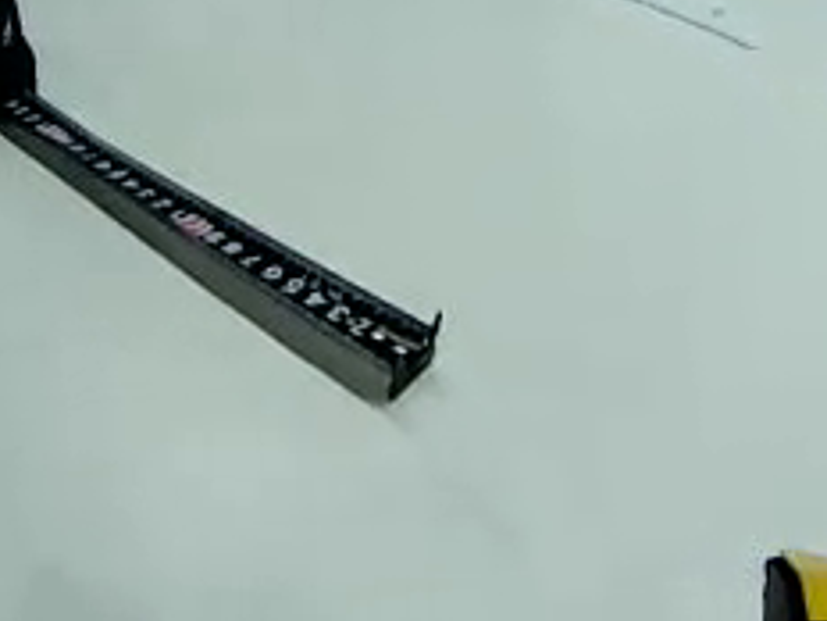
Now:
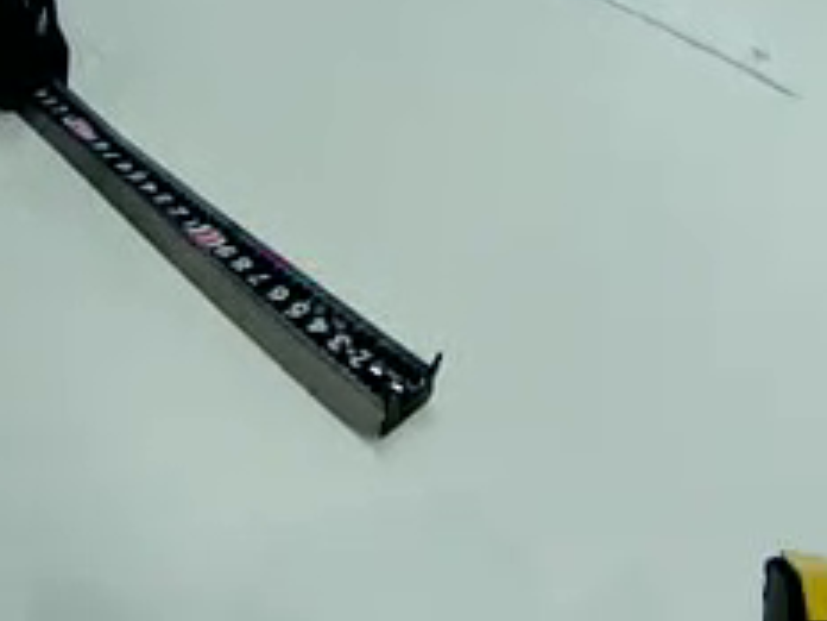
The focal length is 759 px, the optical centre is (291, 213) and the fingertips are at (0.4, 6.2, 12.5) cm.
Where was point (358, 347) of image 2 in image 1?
[357, 316]
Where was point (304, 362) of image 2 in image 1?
[305, 335]
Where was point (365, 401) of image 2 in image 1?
[370, 367]
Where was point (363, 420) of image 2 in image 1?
[369, 386]
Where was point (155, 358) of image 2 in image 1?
[153, 347]
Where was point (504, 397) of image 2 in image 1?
[504, 358]
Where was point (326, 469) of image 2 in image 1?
[331, 439]
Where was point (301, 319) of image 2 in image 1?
[297, 295]
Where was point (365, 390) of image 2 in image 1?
[370, 356]
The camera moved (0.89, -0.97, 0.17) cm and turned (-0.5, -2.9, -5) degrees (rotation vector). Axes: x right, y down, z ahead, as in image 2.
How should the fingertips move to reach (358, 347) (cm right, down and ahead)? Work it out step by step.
Same point in image 1: (357, 316)
Lens distortion: small
Without the rotation = (357, 316) rotated by (0.5, 2.9, 5) degrees = (387, 317)
Disparity in y = 317 - 347 = -30 px
Pixels from centre = 317 - 213 = 104 px
Depth = (focal length * move down - pixels from centre * move ahead) / disparity = (759 * (-0.97) - 104 * 0.17) / (-30) = (-736.23 - 17.68) / (-30) = -753.91 / (-30) = 25.1 cm
Right of the camera = (x - centre x) * depth / focal length = (358 - 291) * 25.1 / 759 = 2.2 cm
Down from the camera = (y - centre y) * depth / focal length = (347 - 213) * 25.1 / 759 = 4.4 cm
Offset = (right, down, depth) - fingertips = (2.2, 4.4, 25.1) - (0.4, 6.2, 12.5) = (1.8, -1.8, 12.6) cm
Between the fingers? no
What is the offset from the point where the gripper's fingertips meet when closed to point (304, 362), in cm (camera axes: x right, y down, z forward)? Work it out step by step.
Same point in image 1: (305, 335)
Lens distortion: small
Without the rotation = (305, 335) rotated by (0.5, 2.9, 5) degrees = (333, 331)
Disparity in y = 331 - 362 = -31 px
Pixels from centre = 331 - 213 = 118 px
Depth = (focal length * move down - pixels from centre * move ahead) / disparity = (759 * (-0.97) - 118 * 0.17) / (-31) = (-736.23 - 20.06) / (-31) = -756.29 / (-31) = 24.4 cm
Right of the camera = (x - centre x) * depth / focal length = (304 - 291) * 24.4 / 759 = 0.4 cm
Down from the camera = (y - centre y) * depth / focal length = (362 - 213) * 24.4 / 759 = 4.8 cm
Offset = (right, down, depth) - fingertips = (0.4, 4.8, 24.4) - (0.4, 6.2, 12.5) = (0.0, -1.4, 11.9) cm
Between the fingers? no
